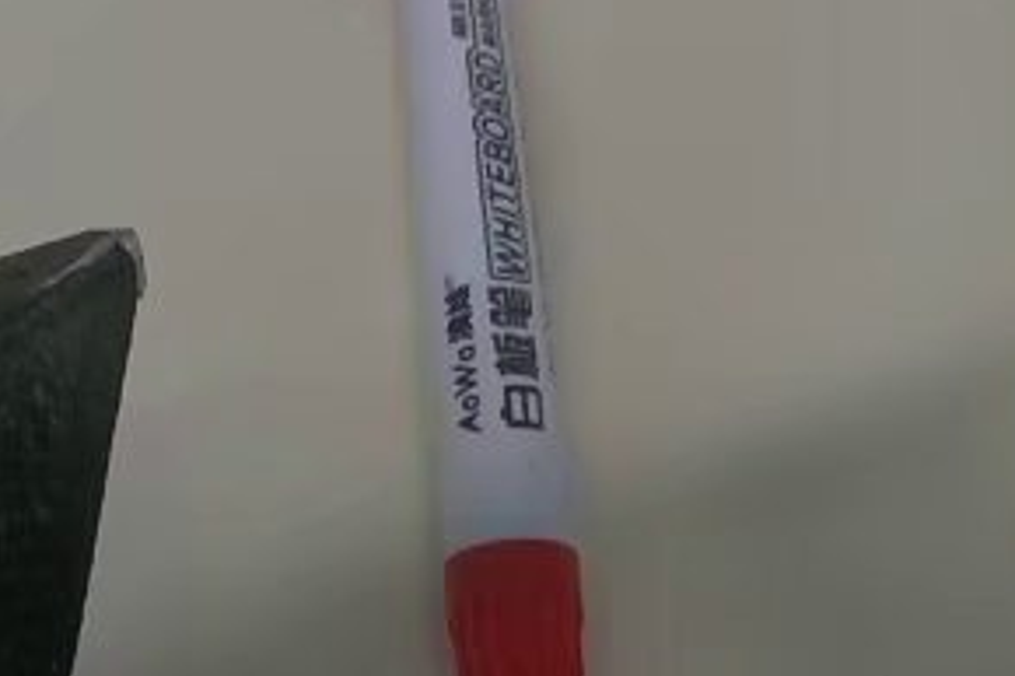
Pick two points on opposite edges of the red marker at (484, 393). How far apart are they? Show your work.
Real size ≈ 1.2 cm
Opposite edges: (439, 398), (550, 388)
Apparent size = √((550 - 439)² + (398 - 388)²) = 111 px
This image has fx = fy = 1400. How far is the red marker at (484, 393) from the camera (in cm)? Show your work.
Depth = focal length · real size / apparent size = 1400 · 1.2 / 111 = 15.1 cm
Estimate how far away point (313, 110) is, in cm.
18.1
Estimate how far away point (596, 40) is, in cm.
18.7
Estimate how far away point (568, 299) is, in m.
0.163
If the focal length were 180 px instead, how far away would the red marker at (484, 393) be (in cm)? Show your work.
Depth = focal length · real size / apparent size = 180 · 1.2 / 111 = 1.9 cm
